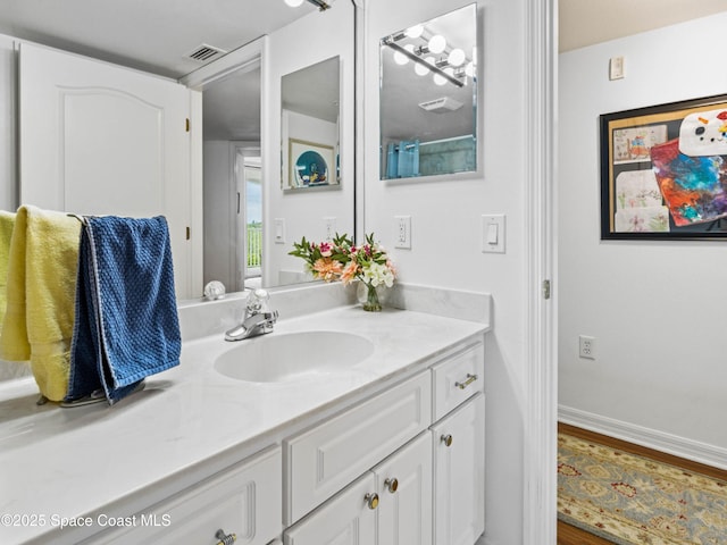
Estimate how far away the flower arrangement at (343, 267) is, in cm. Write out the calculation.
Opposite edges: (291, 248), (382, 306)
Actual span ≈ 39.7 cm
Apparent span = √((382 − 291)² + (306 − 248)²) = 108 px
Focal length ≈ 420 px
Depth = focal length × actual span ÷ apparent span = 420 × 39.7 ÷ 108 = 154.4 cm
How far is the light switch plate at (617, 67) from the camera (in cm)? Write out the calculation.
Opposite edges: (616, 56), (616, 80)
Actual span ≈ 12.5 cm
Apparent span = 80 − 56 = 24 px
Depth = focal length × actual span ÷ apparent span = 420 × 12.5 ÷ 24 = 218.8 cm
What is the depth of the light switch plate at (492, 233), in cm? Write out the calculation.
Opposite edges: (494, 214), (494, 253)
Actual span ≈ 12.6 cm
Apparent span = 253 − 214 = 39 px
Depth = focal length × actual span ÷ apparent span = 420 × 12.6 ÷ 39 = 135.7 cm
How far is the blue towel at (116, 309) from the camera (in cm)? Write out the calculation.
Opposite edges: (126, 216), (115, 402)
Actual span ≈ 33.6 cm
Apparent span = √((126 − 115)² + (402 − 216)²) = 186 px
Depth = focal length × actual span ÷ apparent span = 420 × 33.6 ÷ 186 = 75.9 cm
